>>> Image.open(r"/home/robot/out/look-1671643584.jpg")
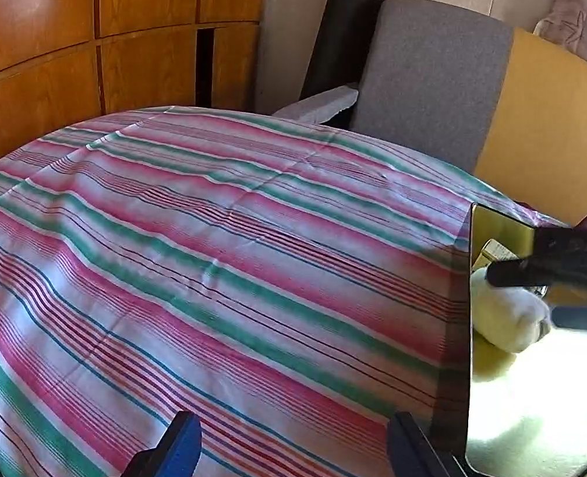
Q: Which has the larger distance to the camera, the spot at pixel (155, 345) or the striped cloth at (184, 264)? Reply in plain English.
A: The striped cloth at (184, 264) is the farther one.
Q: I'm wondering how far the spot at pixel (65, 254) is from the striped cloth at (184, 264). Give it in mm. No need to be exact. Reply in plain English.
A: The distance is about 121 mm.
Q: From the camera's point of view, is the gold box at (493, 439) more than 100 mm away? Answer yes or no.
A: Yes.
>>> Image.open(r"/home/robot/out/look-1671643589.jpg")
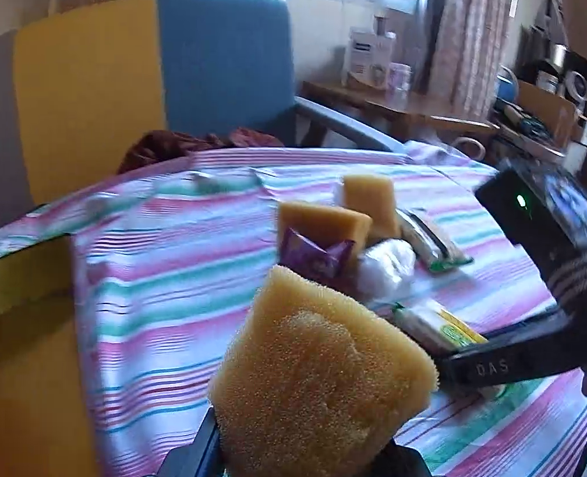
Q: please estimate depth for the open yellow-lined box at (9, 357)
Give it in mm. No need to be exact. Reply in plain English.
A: Its depth is about 202 mm.
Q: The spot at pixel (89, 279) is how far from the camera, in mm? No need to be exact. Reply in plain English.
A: Around 277 mm.
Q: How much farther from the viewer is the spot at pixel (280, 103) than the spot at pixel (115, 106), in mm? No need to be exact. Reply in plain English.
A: 205 mm.
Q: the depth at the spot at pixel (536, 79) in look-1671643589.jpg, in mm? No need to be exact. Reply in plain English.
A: Somewhere near 1760 mm.
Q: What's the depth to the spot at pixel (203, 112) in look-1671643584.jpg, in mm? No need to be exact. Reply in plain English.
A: Roughly 618 mm from the viewpoint.
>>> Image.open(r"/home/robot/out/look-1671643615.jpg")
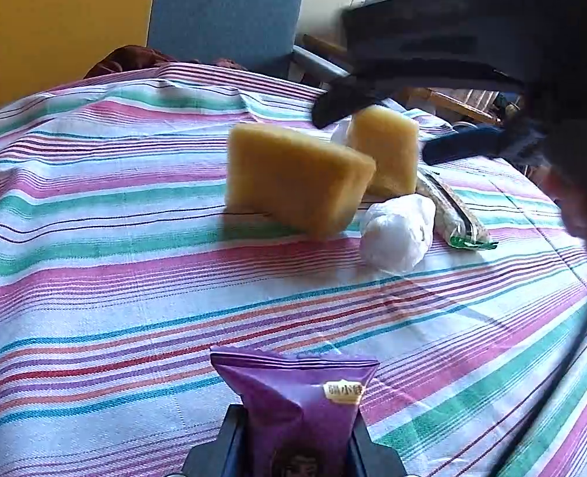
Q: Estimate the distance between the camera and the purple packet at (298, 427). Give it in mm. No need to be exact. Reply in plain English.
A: 84 mm from the camera.
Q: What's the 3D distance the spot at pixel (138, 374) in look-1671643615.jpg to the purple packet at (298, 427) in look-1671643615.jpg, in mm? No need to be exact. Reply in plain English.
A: That's roughly 68 mm.
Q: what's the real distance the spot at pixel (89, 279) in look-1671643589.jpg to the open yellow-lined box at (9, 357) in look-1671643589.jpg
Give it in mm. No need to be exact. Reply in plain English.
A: 100 mm
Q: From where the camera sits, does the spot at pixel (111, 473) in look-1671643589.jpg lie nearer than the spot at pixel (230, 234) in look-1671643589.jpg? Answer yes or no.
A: Yes.
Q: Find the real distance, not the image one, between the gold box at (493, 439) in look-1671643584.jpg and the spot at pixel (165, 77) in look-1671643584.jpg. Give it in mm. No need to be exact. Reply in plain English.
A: Somewhere around 1099 mm.
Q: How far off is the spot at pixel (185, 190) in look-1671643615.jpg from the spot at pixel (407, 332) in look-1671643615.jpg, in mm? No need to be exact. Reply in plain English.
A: About 155 mm apart.
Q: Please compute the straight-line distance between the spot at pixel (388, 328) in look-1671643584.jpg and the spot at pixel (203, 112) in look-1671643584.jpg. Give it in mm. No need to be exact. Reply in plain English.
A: Roughly 527 mm.
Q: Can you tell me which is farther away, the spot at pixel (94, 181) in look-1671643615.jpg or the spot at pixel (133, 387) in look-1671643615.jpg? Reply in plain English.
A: The spot at pixel (94, 181) in look-1671643615.jpg is the more distant one.
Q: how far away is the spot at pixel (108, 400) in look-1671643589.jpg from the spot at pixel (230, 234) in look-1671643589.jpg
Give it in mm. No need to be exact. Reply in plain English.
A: Around 211 mm.
